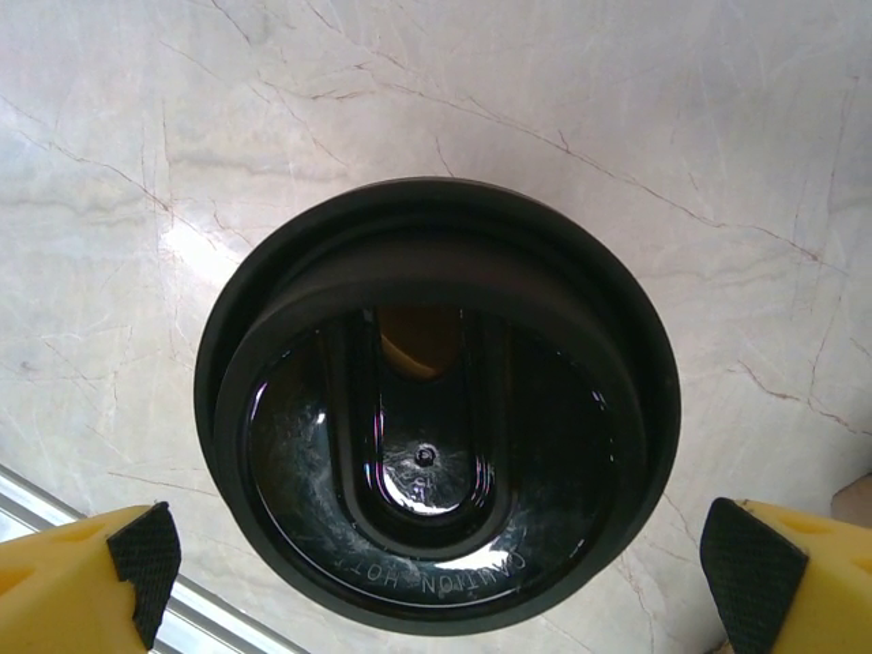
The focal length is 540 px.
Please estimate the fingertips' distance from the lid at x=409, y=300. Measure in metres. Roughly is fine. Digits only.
0.04
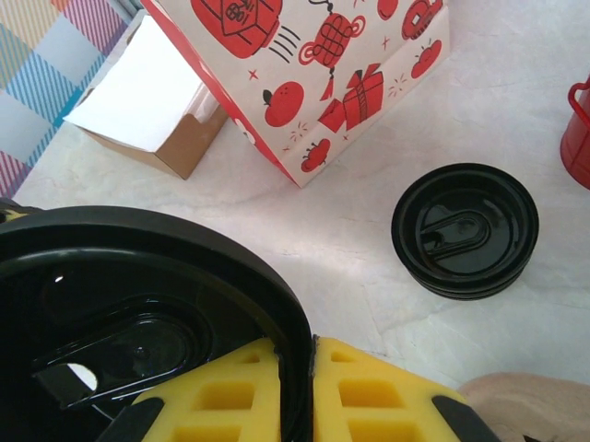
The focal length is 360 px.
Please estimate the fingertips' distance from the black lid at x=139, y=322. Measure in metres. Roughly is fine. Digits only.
0.04
